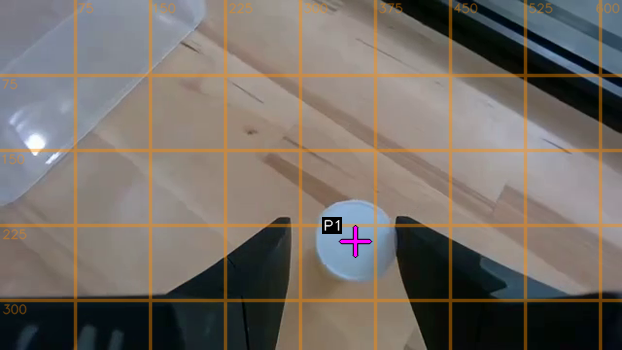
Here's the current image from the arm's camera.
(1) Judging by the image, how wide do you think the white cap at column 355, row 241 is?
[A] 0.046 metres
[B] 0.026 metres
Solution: [B] 0.026 metres
